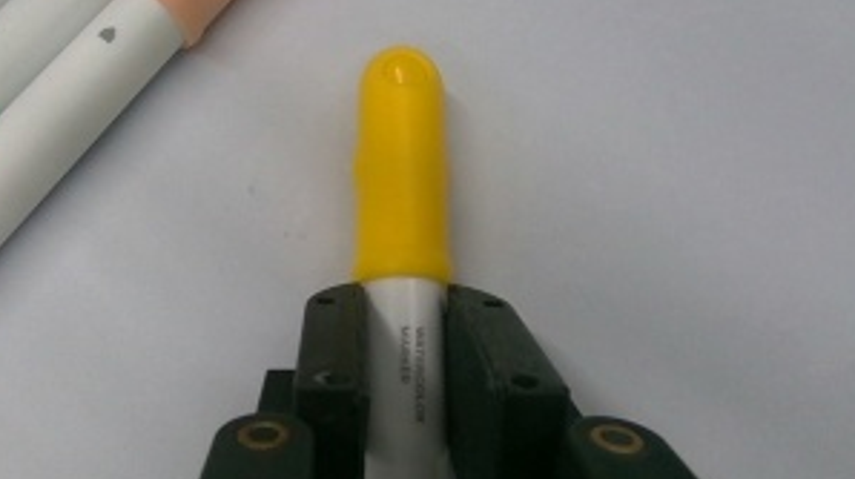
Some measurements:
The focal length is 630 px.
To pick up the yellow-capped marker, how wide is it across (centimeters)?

1.4 cm.

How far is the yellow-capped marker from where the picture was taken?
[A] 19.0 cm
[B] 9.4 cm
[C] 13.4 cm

[B] 9.4 cm

